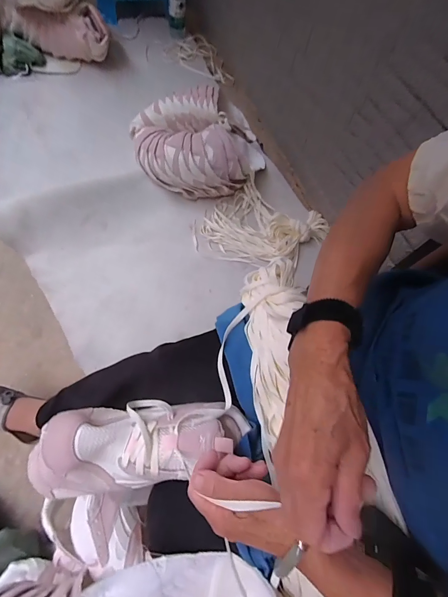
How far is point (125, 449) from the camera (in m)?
0.333
